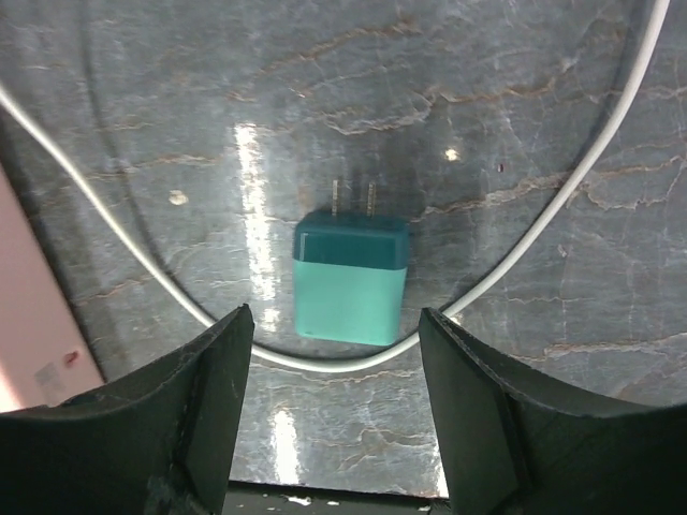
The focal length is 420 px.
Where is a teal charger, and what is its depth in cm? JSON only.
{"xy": [349, 254], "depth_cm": 14.8}
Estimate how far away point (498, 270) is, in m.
0.166
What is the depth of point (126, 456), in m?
0.062
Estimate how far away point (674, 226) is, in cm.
15.5
